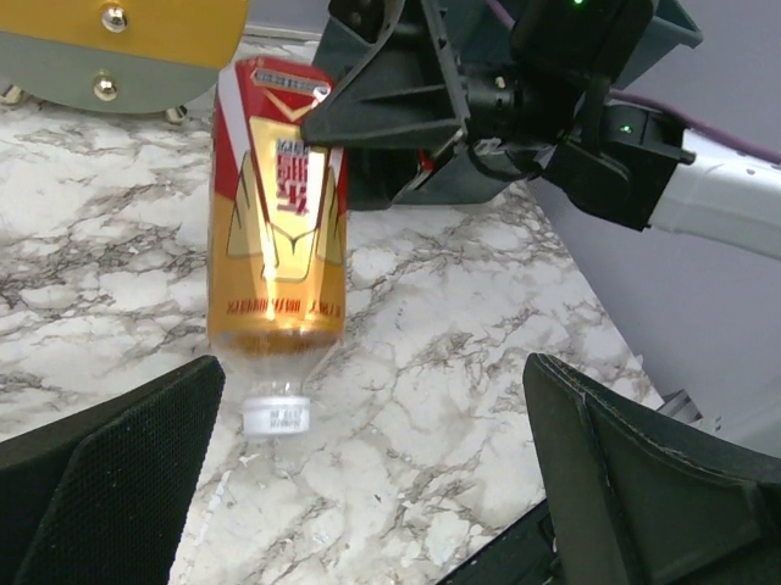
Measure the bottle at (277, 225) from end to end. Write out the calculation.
Physical span ≈ 18.1 cm
Opposite edges: (277, 57), (277, 435)
Span in the image = 435 − 57 = 378 px
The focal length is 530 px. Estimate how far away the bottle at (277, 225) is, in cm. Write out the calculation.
Distance from the camera = focal length × physical span / span in the image = 530 × 18.1 / 378 = 25.4 cm
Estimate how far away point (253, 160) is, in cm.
24.2
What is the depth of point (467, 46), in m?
0.559
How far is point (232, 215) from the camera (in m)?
0.239
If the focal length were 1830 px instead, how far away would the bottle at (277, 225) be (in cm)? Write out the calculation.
Distance from the camera = focal length × physical span / span in the image = 1830 × 18.1 / 378 = 87.6 cm
